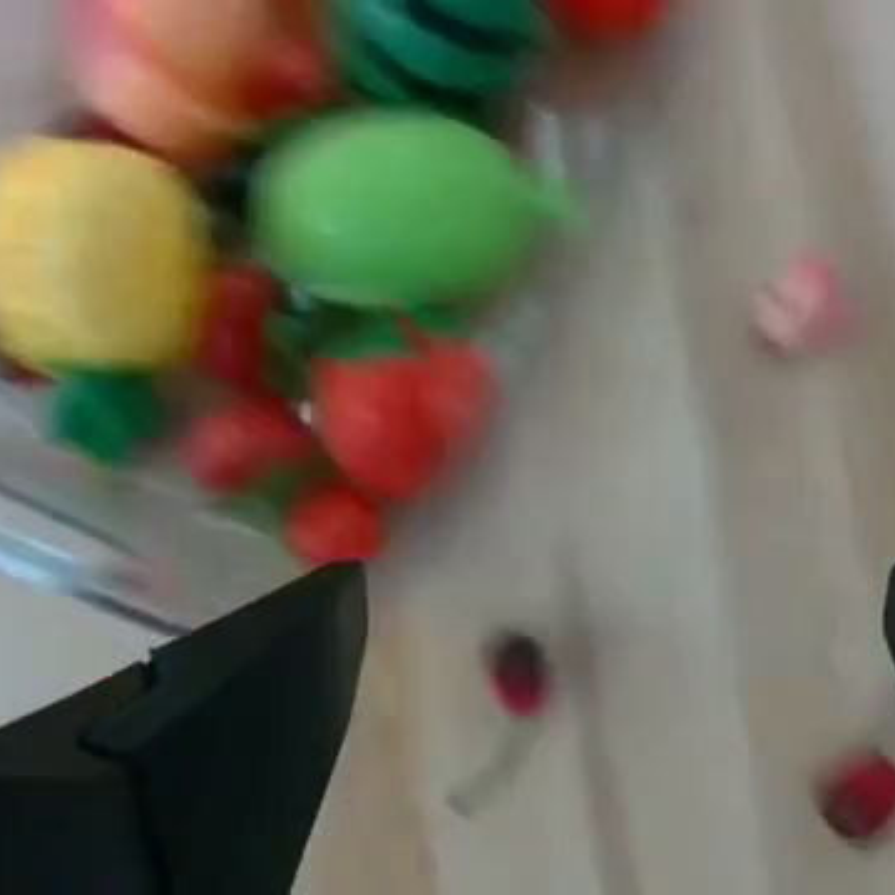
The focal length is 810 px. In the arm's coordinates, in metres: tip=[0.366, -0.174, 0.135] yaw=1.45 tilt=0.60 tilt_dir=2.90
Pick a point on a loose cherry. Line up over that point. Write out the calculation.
Loose cherry: at (520, 670)
Where the gripper would land: (558, 627)
Error right in the image ≈ -0.012 m
Error up in the image ≈ -0.011 m
Image right, in the arm's axes = (cos(yaw), sin(yaw)) = (cos(1.45), sin(1.45)) = (0.121, 0.993)
Image up, in the arm's axes = (-sin(yaw), cos(yaw)) = (-0.993, 0.121)
Move = error right × image right + error up × image up = -0.012 × (0.121, 0.993) + (-0.011) × (-0.993, 0.121) = (0.009, -0.013) m
Target = tip + move = (0.366, -0.174) + (0.009, -0.013) = (0.375, -0.187) m
Distance to move = √(0.009² + (-0.013)²) = 0.016 m
Lined up before the move (within 0.02 m)? 0.016 < 0.02, so yes
